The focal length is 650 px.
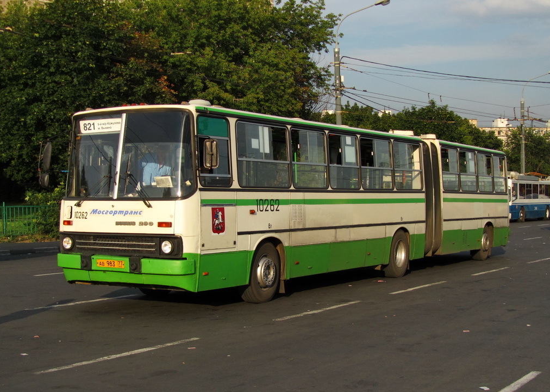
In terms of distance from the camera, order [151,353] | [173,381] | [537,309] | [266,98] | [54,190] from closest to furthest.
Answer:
[173,381]
[151,353]
[537,309]
[54,190]
[266,98]

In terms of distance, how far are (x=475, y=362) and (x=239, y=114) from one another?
5234 mm

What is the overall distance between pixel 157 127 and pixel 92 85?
20.2 metres

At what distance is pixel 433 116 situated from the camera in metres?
46.3

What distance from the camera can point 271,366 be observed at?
265 inches

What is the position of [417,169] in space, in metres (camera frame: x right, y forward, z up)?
(3.43, 15.70, 0.65)

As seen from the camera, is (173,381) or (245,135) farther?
(245,135)

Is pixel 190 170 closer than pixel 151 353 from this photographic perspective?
No

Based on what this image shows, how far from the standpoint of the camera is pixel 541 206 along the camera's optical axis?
46938mm

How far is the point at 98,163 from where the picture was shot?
979 cm

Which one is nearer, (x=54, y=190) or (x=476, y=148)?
(x=476, y=148)

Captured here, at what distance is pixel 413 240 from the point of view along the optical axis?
601 inches

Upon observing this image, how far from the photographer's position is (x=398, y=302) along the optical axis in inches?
434

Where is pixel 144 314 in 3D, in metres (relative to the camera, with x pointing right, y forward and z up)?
(-1.93, 9.63, -1.76)

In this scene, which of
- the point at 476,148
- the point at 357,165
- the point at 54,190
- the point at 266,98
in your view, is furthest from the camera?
the point at 266,98

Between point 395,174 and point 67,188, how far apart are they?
7.60m

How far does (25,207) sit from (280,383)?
68.1 ft

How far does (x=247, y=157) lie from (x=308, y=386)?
504 centimetres

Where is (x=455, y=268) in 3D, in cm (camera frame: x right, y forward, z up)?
(462, 1668, -186)

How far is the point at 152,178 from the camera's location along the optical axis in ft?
30.6

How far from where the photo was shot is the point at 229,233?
384 inches

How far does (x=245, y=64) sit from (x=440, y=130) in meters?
16.6

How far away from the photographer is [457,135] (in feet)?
159
